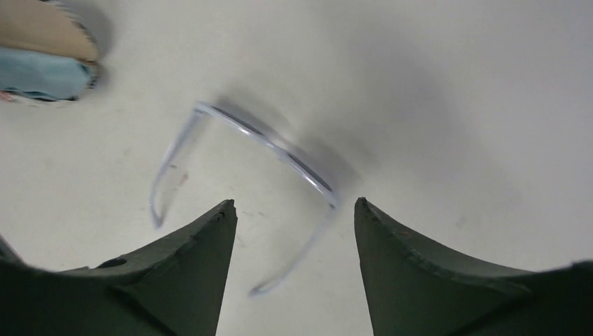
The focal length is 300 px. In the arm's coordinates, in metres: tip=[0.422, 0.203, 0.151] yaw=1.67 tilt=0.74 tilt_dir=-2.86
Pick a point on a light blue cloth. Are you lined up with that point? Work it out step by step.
Light blue cloth: at (50, 77)
Spot straight below the gripper: (317, 172)
Gap right in the picture ~ -0.254 m
Gap up in the picture ~ 0.092 m
Picture right, in the arm's axes = (cos(yaw), sin(yaw)) = (cos(1.67), sin(1.67)) = (-0.099, 0.995)
Picture up, in the arm's axes = (-sin(yaw), cos(yaw)) = (-0.995, -0.099)
Move = gap right * picture right + gap up * picture up = -0.254 * (-0.099, 0.995) + 0.092 * (-0.995, -0.099) = (-0.066, -0.262) m
New position = tip + move = (0.422, 0.203) + (-0.066, -0.262) = (0.356, -0.059) m
Distance to move = sqrt((-0.066)**2 + (-0.262)**2) = 0.270 m
Lined up (within 0.02 m)? 0.270 >= 0.02, so no
